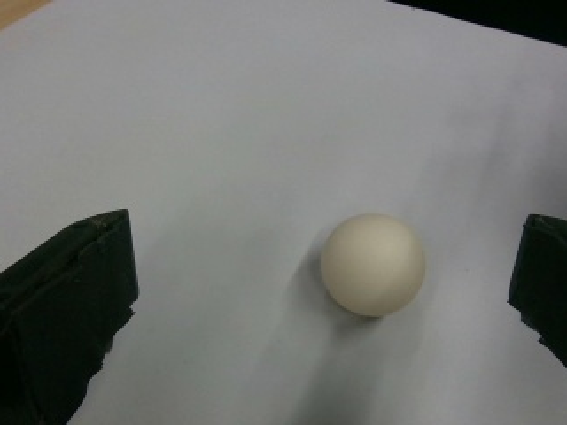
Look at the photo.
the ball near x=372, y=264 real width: 4cm.
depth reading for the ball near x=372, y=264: 13cm.
